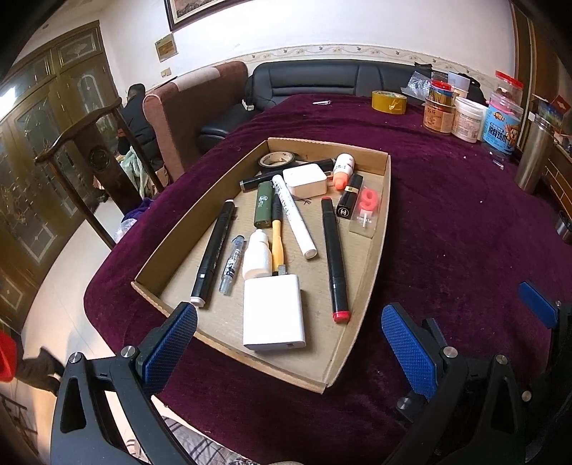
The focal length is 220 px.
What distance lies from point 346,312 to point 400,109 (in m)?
0.58

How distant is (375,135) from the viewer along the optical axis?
383 mm

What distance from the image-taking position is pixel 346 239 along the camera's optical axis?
0.22 meters

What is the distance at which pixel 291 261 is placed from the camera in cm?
21.0

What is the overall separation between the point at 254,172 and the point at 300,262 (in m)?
0.18

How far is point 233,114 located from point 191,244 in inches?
52.79

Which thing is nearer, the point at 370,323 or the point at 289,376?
the point at 289,376

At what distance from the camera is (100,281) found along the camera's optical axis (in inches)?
8.55

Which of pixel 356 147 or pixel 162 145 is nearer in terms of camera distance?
pixel 356 147

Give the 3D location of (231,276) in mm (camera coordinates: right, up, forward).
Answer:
(-51, -32, 200)

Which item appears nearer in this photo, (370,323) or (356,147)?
(370,323)

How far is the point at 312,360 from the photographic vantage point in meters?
0.15

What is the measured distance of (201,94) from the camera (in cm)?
109.7

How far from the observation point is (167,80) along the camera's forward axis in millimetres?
1619

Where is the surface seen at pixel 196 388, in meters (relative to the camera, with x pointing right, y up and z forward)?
(-0.073, -0.119, 0.138)

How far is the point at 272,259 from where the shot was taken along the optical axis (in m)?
0.20

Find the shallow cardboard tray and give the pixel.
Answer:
(384, 200)

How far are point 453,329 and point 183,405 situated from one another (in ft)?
0.78
